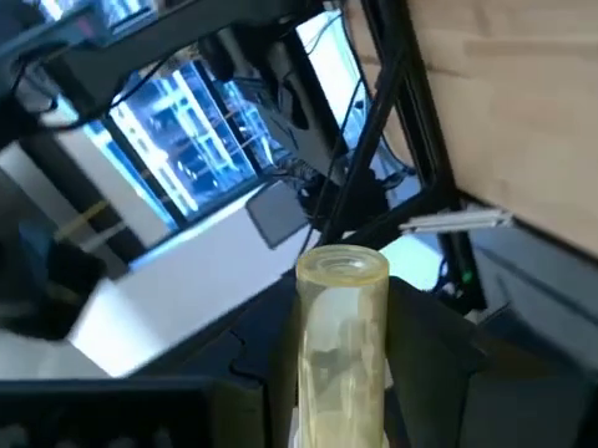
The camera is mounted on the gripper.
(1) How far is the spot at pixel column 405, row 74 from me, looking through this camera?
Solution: Roughly 20.1 inches from the viewpoint.
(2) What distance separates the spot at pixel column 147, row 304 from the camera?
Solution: Maybe 131.9 inches.
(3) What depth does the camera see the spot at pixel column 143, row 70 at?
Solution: Depth: 17.9 inches.
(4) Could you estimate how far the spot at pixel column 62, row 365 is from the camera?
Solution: About 118.5 inches.
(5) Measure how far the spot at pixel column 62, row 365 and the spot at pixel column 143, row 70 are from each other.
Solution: Somewhere around 127.9 inches.
